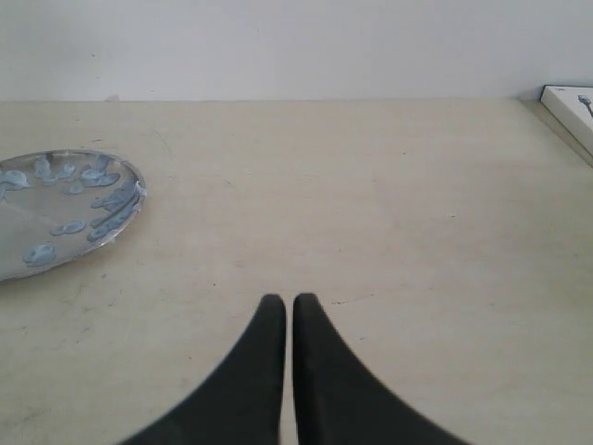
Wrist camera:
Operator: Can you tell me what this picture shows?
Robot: It shows a pale wooden tabletop with a round grey plate-like object on the left, part of a white object at the right edge, and two dark gripper fingers in front.
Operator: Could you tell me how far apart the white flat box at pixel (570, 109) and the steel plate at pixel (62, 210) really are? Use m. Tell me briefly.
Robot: Straight line: 0.632 metres.
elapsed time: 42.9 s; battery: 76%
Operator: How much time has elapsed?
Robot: 42.9 s
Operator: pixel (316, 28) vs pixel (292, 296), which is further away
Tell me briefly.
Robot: Probably pixel (316, 28).
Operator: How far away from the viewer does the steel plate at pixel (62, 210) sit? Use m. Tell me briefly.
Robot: Maybe 0.440 metres.
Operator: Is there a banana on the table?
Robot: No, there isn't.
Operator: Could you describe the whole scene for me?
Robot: A light wood-coloured surface fills most of the view, with a plain pale wall behind it. A round, greyish dish with bluish patches is cut off by the left edge, and a flat white object peeks in at the upper right. Two dark, pointed gripper fingers reach up from the bottom, and the middle of the surface is empty.
